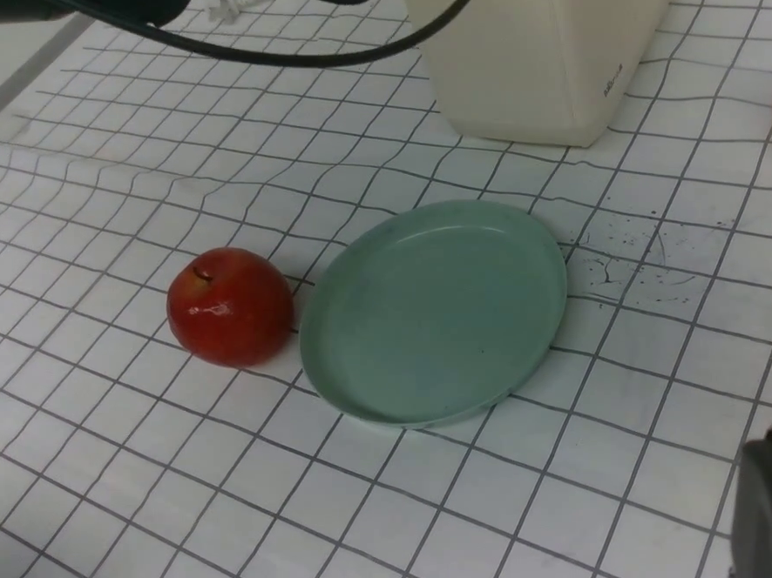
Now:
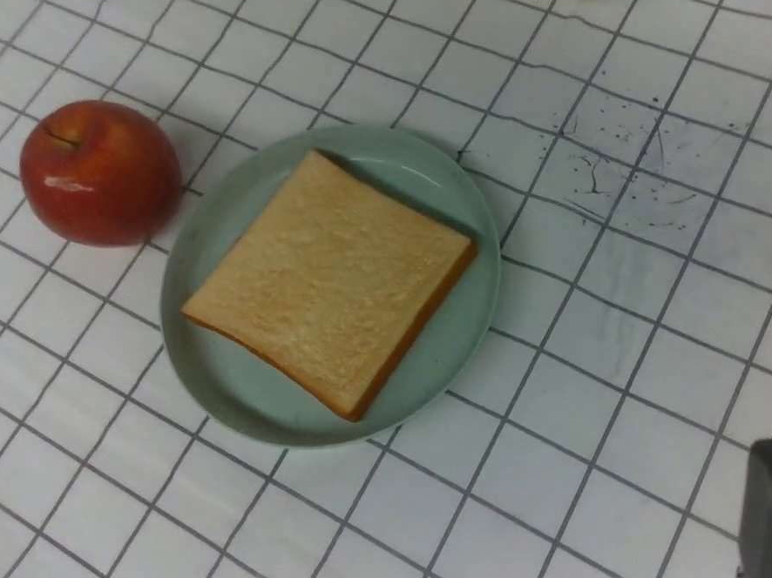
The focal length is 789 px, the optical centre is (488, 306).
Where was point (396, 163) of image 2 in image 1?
[441, 281]
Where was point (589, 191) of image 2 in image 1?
[603, 282]
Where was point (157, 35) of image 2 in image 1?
[250, 216]
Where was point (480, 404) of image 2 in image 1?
[520, 461]
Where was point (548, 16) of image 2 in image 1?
[561, 165]
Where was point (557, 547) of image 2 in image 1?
[597, 574]
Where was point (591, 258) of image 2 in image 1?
[609, 333]
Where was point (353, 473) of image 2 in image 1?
[411, 531]
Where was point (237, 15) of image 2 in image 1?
[313, 193]
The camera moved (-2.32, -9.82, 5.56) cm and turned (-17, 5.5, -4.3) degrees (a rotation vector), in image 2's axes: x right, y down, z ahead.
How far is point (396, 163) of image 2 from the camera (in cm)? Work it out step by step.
Match in image 1: (441, 281)
Lens distortion: small
Corrected for the turn = (441, 281) rotated by (17, -5.5, 4.3) degrees = (370, 29)
Shift in y = 29 - 163 = -134 px
Pixels from centre = 29 - 306 = -277 px
Depth = (focal length * move down - pixels from centre * move ahead) / shift = (789 * (-9.82) - (-277) * 5.56) / (-134) = (-7747.98 - (-1540.12)) / (-134) = -6207.86 / (-134) = 46.3 cm
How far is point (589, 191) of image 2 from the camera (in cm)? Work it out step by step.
Match in image 1: (603, 282)
Lens distortion: small
Corrected for the turn = (603, 282) rotated by (17, -5.5, 4.3) degrees = (541, 46)
Shift in y = 46 - 191 = -145 px
Pixels from centre = 46 - 306 = -260 px
Depth = (focal length * move down - pixels from centre * move ahead) / shift = (789 * (-9.82) - (-260) * 5.56) / (-145) = (-7747.98 - (-1445.6)) / (-145) = -6302.38 / (-145) = 43.5 cm
